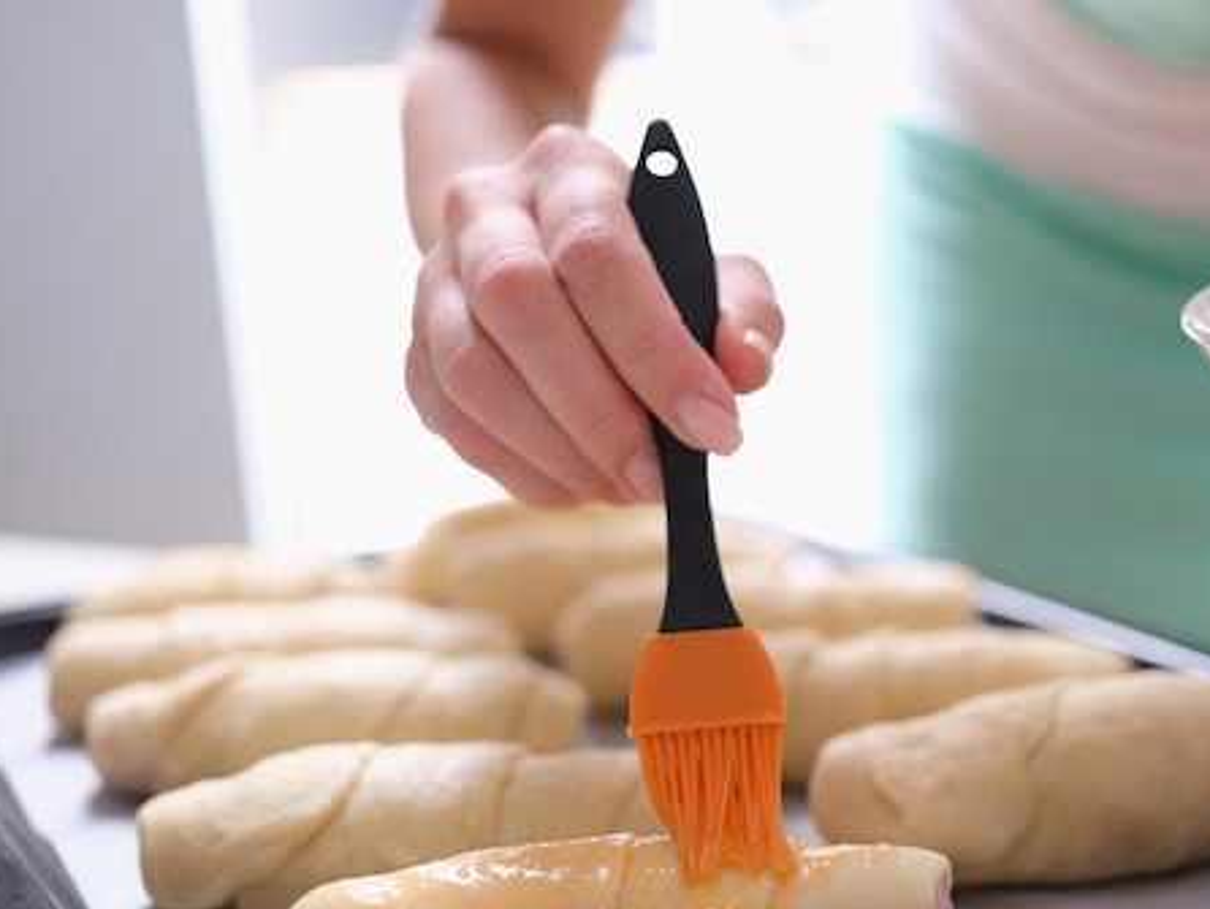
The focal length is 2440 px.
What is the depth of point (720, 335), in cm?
52.9
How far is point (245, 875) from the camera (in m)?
0.56
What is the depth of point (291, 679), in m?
0.67
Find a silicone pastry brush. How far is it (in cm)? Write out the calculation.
Pixel: (701, 625)
Edges: (663, 126), (717, 869)
Apparent size = sqrt((717 - 663)**2 + (869 - 126)**2) = 745 px
True size ~ 15.9 cm
Distance = focal length * true size / apparent size = 2440 * 15.9 / 745 = 52.1 cm
